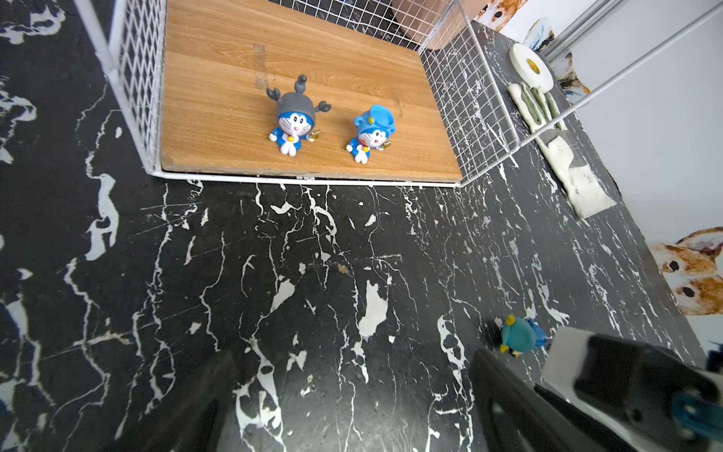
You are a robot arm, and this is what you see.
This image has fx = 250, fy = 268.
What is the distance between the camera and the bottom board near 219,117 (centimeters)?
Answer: about 19.3 cm
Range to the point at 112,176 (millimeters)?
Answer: about 162 mm
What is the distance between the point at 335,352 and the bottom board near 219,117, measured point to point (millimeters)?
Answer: about 186 mm
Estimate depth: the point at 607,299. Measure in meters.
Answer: about 0.367 m
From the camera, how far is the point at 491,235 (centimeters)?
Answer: about 30.5 cm
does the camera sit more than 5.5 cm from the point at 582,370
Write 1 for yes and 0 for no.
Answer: 1
